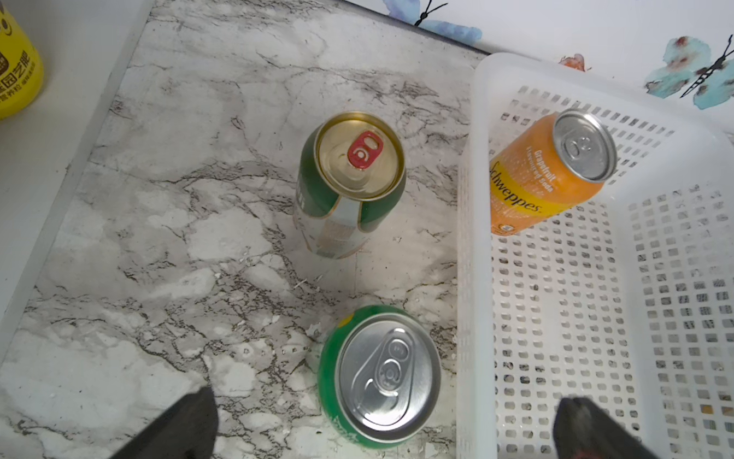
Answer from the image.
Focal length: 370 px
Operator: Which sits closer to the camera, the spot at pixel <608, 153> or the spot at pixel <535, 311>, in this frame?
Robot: The spot at pixel <608, 153> sits closer.
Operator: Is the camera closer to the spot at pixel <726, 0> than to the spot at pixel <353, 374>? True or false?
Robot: false
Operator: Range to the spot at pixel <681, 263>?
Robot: Around 12.7 inches.
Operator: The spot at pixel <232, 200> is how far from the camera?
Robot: Approximately 11.8 inches.
